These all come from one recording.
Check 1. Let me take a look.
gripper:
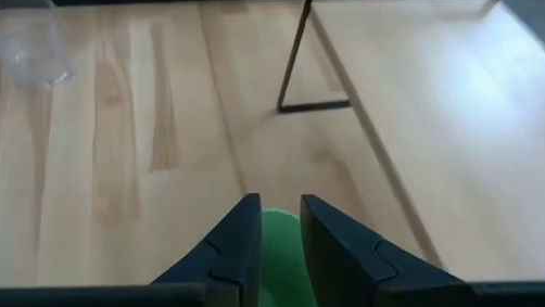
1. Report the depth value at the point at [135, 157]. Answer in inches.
14.2 inches.
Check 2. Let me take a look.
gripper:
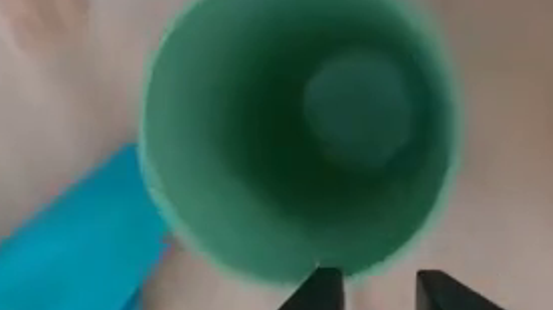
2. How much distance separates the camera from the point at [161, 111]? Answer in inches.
7.5 inches.
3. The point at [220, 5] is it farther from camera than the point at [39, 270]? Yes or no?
No.
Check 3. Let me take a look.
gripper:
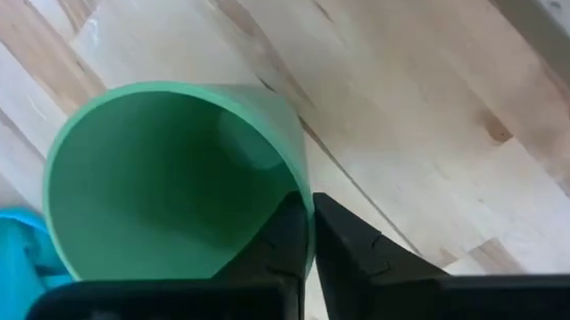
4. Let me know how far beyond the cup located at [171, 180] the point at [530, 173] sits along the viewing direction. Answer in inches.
1.1 inches.
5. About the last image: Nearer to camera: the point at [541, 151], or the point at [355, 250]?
The point at [355, 250].
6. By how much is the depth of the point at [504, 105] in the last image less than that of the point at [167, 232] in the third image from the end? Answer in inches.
5.4 inches.
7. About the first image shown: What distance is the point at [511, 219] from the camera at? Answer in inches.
8.3 inches.
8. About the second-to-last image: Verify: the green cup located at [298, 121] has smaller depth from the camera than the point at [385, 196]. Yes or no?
No.
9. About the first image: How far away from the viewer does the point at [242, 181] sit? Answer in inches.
14.4 inches.
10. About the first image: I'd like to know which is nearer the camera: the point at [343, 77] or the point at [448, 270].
The point at [448, 270].
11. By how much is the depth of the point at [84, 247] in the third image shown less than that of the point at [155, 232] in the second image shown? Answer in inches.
7.2 inches.
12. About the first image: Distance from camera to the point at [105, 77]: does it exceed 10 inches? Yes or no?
Yes.
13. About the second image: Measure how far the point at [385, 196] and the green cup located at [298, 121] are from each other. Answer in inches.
2.4 inches.
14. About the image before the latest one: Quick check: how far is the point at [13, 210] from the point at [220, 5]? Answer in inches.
8.0 inches.
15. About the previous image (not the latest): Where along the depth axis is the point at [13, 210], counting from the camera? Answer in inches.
13.3 inches.
